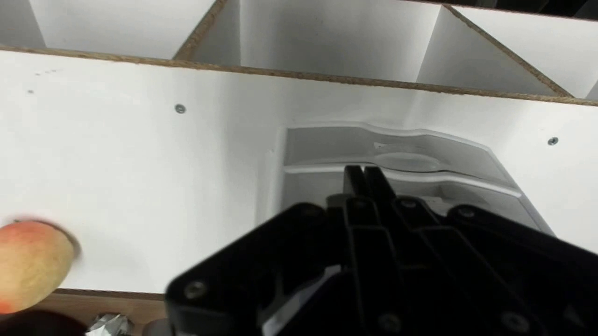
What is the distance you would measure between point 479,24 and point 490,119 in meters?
0.318

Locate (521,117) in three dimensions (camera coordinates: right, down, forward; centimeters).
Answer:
(17.2, -4.1, 26.8)

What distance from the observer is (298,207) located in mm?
119

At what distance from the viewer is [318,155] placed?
0.233 m

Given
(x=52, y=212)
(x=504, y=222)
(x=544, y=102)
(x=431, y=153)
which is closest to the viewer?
(x=504, y=222)

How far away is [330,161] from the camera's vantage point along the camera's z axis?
225 millimetres

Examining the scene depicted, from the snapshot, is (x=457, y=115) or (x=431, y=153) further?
(x=457, y=115)

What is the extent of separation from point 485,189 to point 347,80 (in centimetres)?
11.8

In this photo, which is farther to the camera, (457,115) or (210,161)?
(210,161)

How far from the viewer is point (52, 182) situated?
1.008 ft

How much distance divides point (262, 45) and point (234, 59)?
0.247 ft

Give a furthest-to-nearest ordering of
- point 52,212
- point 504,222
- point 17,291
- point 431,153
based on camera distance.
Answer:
point 52,212, point 17,291, point 431,153, point 504,222

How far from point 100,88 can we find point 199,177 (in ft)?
0.336

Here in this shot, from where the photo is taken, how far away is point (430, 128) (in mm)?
273

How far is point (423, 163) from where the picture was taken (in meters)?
0.226

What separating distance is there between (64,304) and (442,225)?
0.535m

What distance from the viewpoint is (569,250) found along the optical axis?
100mm

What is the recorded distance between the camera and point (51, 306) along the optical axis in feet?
1.529

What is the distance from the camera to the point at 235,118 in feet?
0.874

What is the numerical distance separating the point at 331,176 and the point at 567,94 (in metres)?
0.207

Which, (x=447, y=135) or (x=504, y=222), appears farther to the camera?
(x=447, y=135)

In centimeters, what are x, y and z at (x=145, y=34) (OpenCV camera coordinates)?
(-23.3, -20.5, 51.9)

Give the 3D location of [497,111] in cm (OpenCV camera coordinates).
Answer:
(15.2, -4.5, 26.4)
